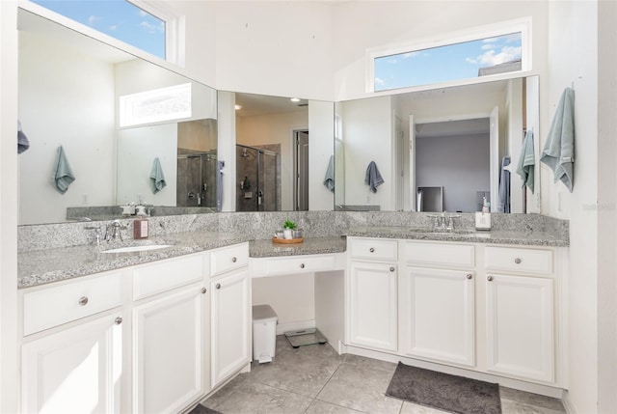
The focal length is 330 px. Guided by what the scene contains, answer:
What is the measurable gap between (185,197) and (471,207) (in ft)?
7.27

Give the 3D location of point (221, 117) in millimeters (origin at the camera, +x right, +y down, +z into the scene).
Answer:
(-716, -736, 2670)

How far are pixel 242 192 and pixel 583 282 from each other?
2261 mm

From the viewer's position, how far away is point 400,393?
1.99 metres

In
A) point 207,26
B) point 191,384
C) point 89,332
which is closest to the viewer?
point 89,332

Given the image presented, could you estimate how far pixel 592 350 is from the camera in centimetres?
149

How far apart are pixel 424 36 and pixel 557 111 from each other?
137 cm

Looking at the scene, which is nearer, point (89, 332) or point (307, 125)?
point (89, 332)

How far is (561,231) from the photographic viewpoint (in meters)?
1.88

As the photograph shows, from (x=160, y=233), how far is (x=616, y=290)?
8.05 ft

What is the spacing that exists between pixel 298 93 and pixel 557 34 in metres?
1.86

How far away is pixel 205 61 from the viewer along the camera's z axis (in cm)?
256

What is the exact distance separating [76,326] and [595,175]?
2208 mm

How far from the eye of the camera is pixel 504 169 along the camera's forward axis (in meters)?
2.45

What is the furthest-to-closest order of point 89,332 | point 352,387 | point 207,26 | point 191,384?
point 207,26 > point 352,387 > point 191,384 > point 89,332

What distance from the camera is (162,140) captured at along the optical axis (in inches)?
90.0

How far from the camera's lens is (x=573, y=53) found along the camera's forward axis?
1.74 metres

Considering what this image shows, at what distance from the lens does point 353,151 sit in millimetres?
2957

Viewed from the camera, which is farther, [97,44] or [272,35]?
[272,35]

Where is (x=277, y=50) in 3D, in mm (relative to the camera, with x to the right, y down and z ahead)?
(-270, -1345, 2803)

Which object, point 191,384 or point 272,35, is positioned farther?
point 272,35

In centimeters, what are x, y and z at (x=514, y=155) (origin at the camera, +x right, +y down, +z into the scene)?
(153, -38, 242)

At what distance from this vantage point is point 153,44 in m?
2.27
